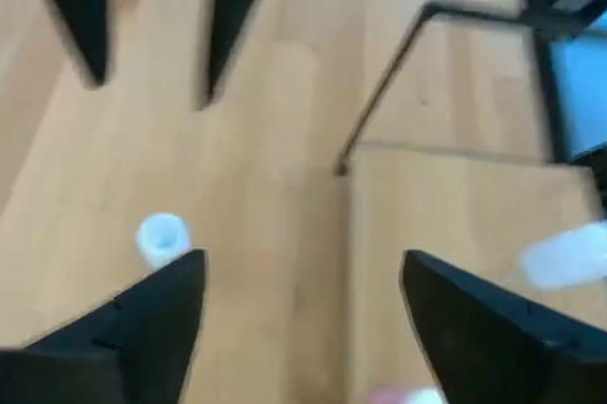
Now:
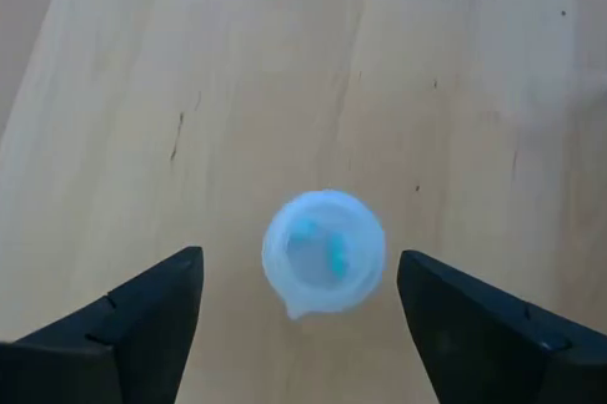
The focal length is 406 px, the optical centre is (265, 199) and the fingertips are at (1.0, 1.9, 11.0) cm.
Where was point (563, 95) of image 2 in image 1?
[302, 171]
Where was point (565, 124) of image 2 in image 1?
[302, 185]
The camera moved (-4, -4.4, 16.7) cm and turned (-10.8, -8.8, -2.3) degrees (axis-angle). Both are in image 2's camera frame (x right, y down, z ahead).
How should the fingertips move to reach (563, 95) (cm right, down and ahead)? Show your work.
In image 1: (302, 171)
Lens distortion: small
With the camera's turn undone = (302, 171) rotated by (10.8, 8.8, 2.3) degrees = (371, 93)
Disparity in x = 371 − 563 = -192 px
Pixels from centre = 371 − 265 = 106 px
Depth = (focal length × move right − pixels from centre × move ahead) / disparity = (406 × (-4) − 106 × 16.7) / (-192) = (-1624 − 1770.2) / (-192) = -3394.2 / (-192) = 17.7 cm
Right of the camera ≈ 13.2 cm
Down from the camera ≈ -4.6 cm
From the fingertips = (right, down, depth) − fingertips = (13.2, -4.6, 17.7) − (1.0, 1.9, 11.0) = (12.2, -6.5, 6.7) cm
Between the fingers? no
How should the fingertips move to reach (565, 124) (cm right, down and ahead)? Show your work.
In image 1: (302, 185)
Lens distortion: small
With the camera's turn undone = (302, 185) rotated by (10.8, 8.8, 2.3) degrees = (370, 108)
Disparity in x = 370 − 565 = -195 px
Pixels from centre = 370 − 265 = 105 px
Depth = (focal length × move right − pixels from centre × move ahead) / disparity = (406 × (-4) − 105 × 16.7) / (-195) = (-1624 − 1753.5) / (-195) = -3377.5 / (-195) = 17.3 cm
Right of the camera ≈ 12.9 cm
Down from the camera ≈ -3.3 cm
From the fingertips = (right, down, depth) − fingertips = (12.9, -3.3, 17.3) − (1.0, 1.9, 11.0) = (11.9, -5.2, 6.3) cm
Between the fingers? no
